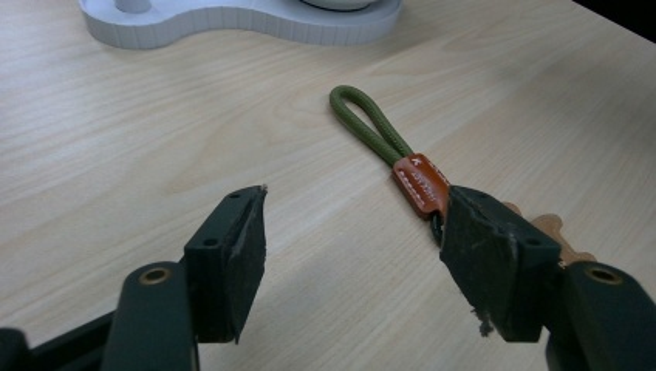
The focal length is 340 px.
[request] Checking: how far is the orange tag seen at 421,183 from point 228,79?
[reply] 13.0 cm
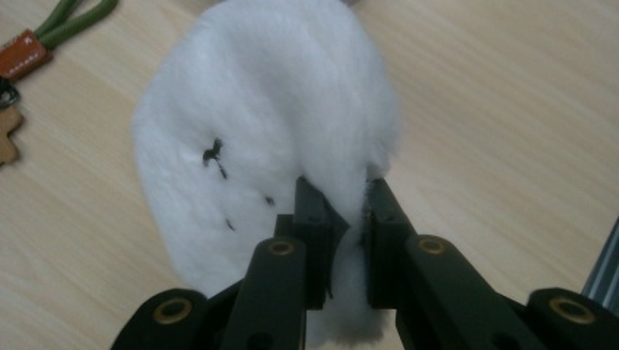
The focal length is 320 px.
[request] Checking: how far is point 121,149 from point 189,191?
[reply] 9.0 cm
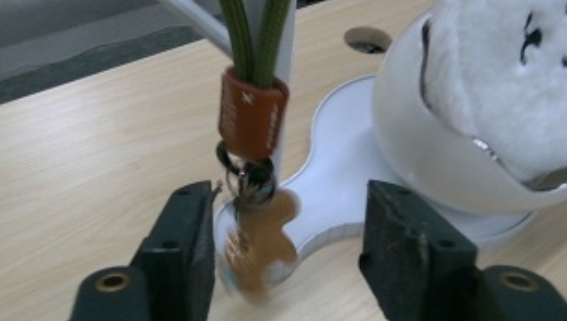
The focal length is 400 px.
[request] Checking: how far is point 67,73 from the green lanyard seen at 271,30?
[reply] 154.1 cm
